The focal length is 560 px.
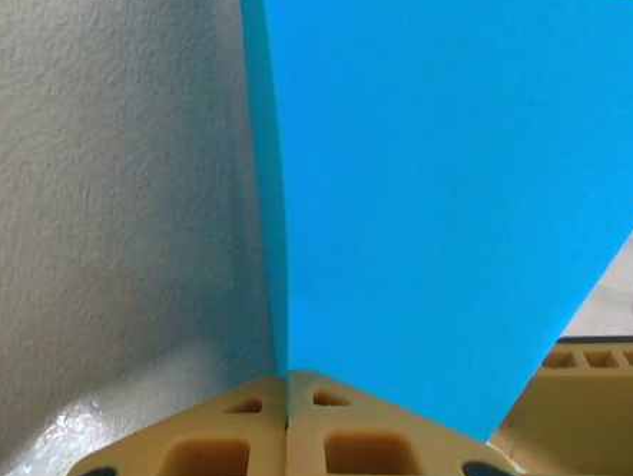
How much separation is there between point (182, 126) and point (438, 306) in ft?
0.213

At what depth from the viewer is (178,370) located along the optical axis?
108 millimetres

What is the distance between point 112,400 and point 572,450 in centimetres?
13.8

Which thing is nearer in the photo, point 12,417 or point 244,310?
point 12,417

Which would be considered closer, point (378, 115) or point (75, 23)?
point (75, 23)

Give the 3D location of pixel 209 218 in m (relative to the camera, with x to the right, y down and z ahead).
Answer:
(-0.020, -0.004, 0.105)

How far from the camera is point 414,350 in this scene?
123 mm

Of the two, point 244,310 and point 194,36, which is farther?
point 244,310

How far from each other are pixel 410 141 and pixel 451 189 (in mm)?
14

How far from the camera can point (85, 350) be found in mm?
91

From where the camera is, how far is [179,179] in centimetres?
9.8

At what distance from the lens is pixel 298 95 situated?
0.330 ft

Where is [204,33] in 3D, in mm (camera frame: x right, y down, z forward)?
(-20, -36, 94)

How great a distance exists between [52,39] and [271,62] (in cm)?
3.7

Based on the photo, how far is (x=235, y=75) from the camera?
0.102m

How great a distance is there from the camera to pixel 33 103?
2.97 inches

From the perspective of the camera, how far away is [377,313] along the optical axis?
11.7 centimetres

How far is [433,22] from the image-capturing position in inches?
4.12

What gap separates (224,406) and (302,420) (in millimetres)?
12

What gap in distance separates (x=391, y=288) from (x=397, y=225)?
0.013 metres

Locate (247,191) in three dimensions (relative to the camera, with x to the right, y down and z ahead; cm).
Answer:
(-1.4, -0.9, 11.1)
